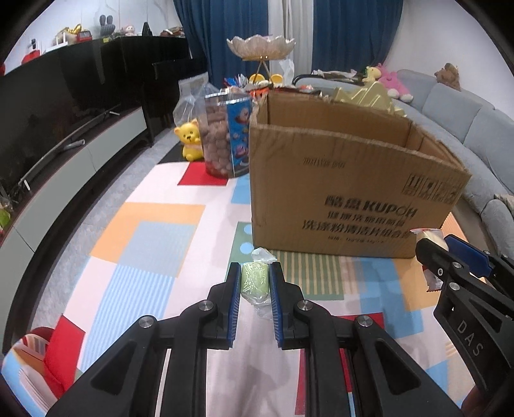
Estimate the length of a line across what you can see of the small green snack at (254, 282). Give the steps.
Real size ≈ 2.6 cm
Edges: (254, 261), (254, 303)
Apparent size = 303 - 261 = 42 px
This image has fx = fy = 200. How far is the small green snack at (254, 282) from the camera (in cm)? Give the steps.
Distance = focal length * real size / apparent size = 200 * 2.6 / 42 = 12.4 cm
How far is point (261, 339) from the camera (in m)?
0.16
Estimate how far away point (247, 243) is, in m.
0.25
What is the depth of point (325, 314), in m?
0.07
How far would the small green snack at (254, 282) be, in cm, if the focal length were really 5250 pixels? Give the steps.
Distance = focal length * real size / apparent size = 5250 * 2.6 / 42 = 325.0 cm
